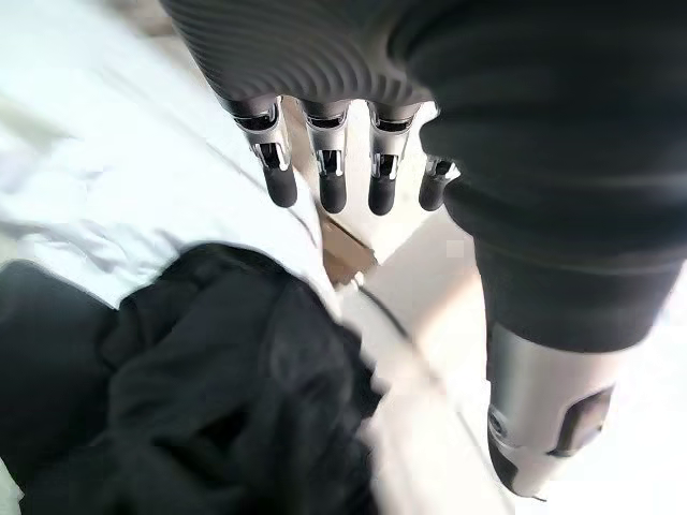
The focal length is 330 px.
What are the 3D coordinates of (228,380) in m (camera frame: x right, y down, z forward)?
(-0.084, 0.070, 0.221)

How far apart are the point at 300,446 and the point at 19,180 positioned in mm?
270

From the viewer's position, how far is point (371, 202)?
17.2cm

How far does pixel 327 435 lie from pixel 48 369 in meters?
0.170

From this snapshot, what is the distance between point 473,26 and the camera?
0.047m

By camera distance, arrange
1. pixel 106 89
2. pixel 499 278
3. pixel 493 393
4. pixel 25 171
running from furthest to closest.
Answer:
pixel 106 89, pixel 25 171, pixel 493 393, pixel 499 278

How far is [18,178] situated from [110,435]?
0.195 meters

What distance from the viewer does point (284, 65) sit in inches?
2.89

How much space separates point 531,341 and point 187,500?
0.188 meters

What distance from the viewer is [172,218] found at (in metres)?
0.302

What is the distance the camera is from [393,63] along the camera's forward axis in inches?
2.59

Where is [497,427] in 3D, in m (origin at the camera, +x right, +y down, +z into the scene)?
(0.039, 0.042, 0.092)

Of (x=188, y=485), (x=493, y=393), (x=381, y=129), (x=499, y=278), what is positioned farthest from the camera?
(x=188, y=485)

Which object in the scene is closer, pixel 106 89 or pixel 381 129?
pixel 381 129

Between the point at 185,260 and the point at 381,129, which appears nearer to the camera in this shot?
the point at 381,129

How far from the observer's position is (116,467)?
17.6 centimetres

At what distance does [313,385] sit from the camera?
239 mm

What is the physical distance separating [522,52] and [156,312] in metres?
0.287

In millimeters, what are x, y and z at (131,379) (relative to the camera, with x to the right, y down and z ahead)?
(-140, 65, 207)

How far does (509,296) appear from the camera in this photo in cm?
6.9

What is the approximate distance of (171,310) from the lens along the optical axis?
0.882 ft

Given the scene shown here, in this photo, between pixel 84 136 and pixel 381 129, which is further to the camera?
pixel 84 136

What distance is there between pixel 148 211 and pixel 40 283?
10.2cm
